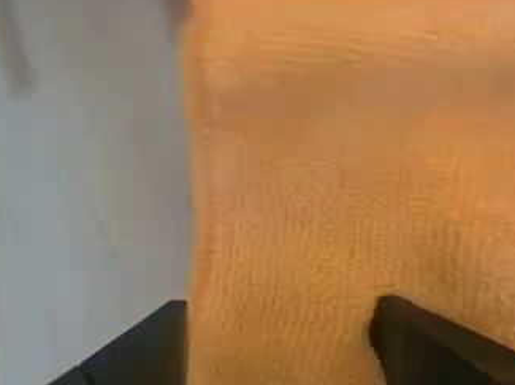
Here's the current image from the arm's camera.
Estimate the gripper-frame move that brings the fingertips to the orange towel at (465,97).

Right: 0.042 meters, up: 0.043 meters, forward: 0.022 meters

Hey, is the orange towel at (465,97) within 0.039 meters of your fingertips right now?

No

